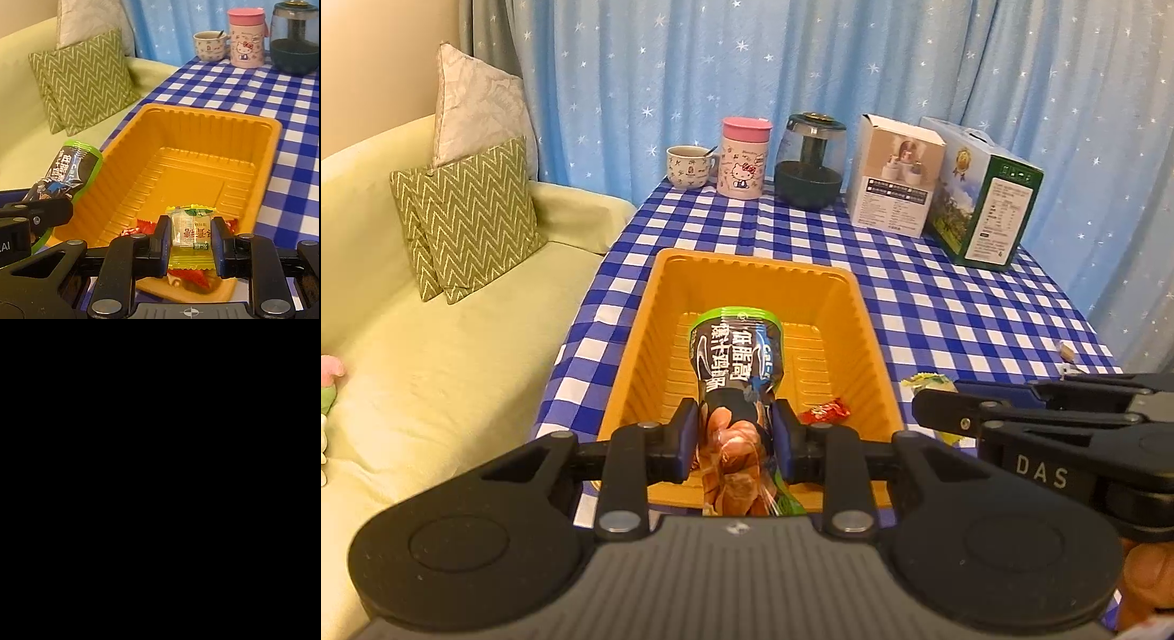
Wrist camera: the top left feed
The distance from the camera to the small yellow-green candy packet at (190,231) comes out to 13.4 centimeters.
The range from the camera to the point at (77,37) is 116.4 centimeters.
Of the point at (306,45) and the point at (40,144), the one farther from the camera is the point at (40,144).
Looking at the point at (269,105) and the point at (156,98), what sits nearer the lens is the point at (269,105).
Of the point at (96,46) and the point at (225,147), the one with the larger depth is the point at (96,46).
